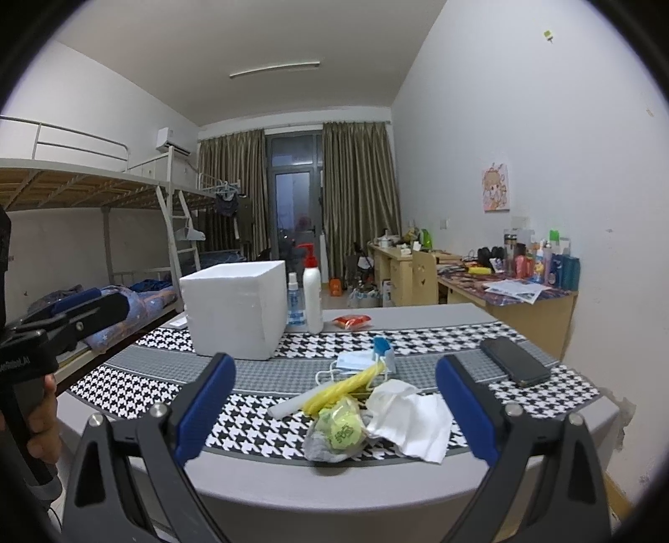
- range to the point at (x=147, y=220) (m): 2.58
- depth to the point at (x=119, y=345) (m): 1.45
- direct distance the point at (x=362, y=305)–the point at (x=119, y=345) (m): 2.42
